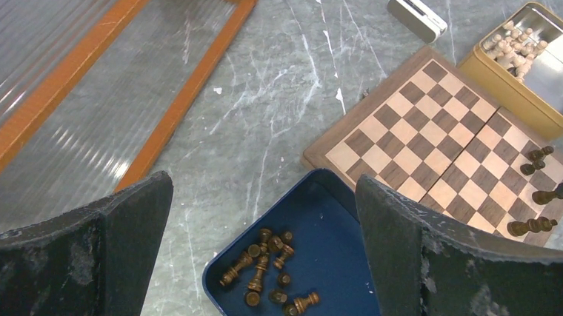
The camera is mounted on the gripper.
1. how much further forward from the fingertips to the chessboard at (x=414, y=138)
around 197 mm
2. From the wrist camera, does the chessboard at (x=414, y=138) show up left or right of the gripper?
right
